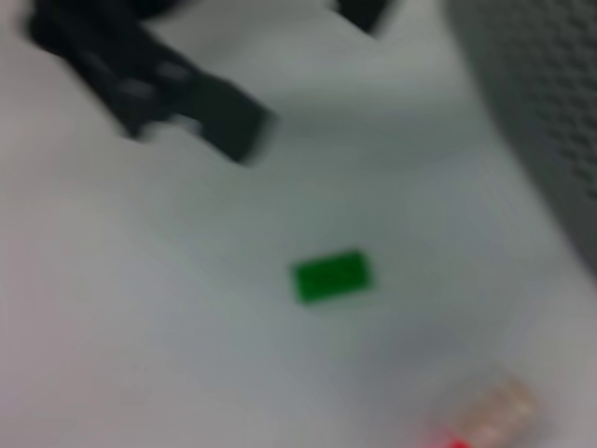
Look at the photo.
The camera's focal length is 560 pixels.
* **camera depth of pixel (301, 264) (centimetres):** 24.9
* **which farther pixel (244, 296) or pixel (386, 45):** pixel (386, 45)
* **measured depth of pixel (340, 177) (centimetres):** 26.8
* **camera depth of pixel (446, 338) (centimetres):** 23.4
* **pixel (182, 333) distance to camera (centimetres):** 23.9
